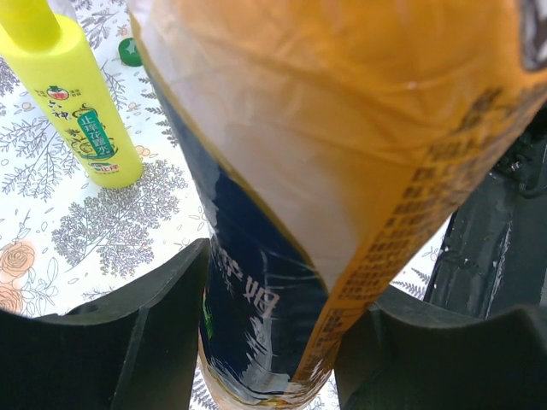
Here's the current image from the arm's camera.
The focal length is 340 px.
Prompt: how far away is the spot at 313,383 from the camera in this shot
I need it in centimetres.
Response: About 10.9 cm.

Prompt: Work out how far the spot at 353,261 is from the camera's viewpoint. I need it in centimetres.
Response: About 6.5 cm.

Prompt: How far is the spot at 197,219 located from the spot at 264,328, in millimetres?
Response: About 247 mm.

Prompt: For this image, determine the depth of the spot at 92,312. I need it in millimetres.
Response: About 72 mm.

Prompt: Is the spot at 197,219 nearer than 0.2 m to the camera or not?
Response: No.

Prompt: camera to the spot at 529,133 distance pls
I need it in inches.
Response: About 16.8 in.

